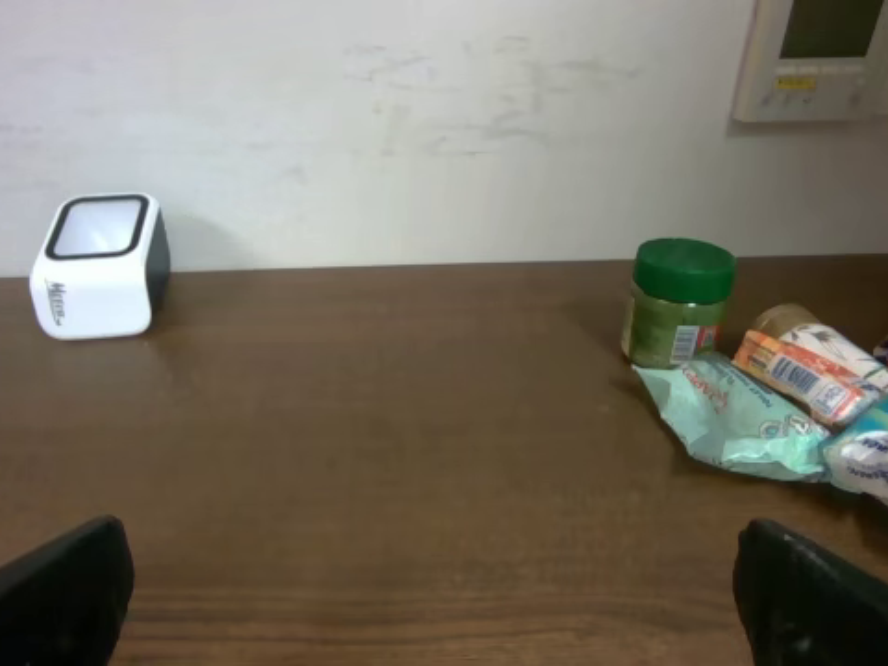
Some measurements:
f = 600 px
Operator: if the hand moves 100 mm straight ahead, does it still fall short of the jar
Return a boolean.
Robot: true
Operator: Could you tell me how far to the left or right the jar is from the fingers? No need to be exact.
Robot: Roughly 168 mm right for the jar.
